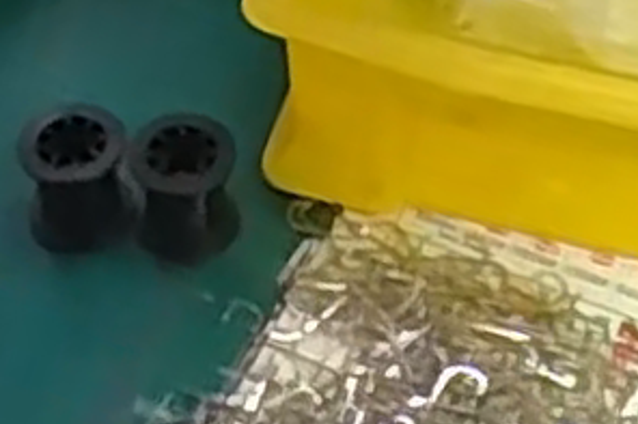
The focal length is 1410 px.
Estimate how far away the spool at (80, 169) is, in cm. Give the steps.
Endpoints: (74, 103), (74, 252)
Physical size ≈ 4.0 cm
Apparent size = 252 - 103 = 149 px
Depth = focal length × physical size / apparent size = 1410 × 4.0 / 149 = 37.9 cm
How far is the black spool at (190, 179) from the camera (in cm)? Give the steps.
Endpoints: (183, 113), (183, 263)
Physical size ≈ 4.0 cm
Apparent size = 263 - 113 = 150 px
Depth = focal length × physical size / apparent size = 1410 × 4.0 / 150 = 37.6 cm
